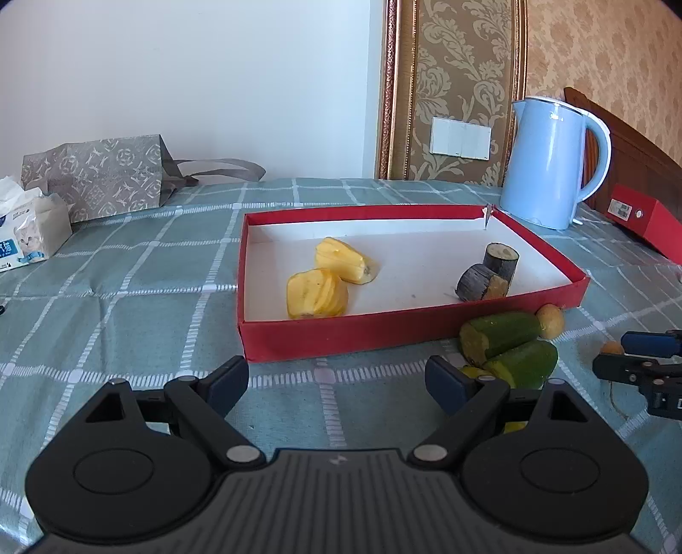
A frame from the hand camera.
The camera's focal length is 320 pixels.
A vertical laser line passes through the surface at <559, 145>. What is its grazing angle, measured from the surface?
about 5 deg

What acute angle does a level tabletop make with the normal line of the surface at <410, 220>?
about 26 deg

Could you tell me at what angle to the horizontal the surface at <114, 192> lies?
about 60 deg

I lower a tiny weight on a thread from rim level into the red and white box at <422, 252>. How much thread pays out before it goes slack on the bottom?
about 32 mm

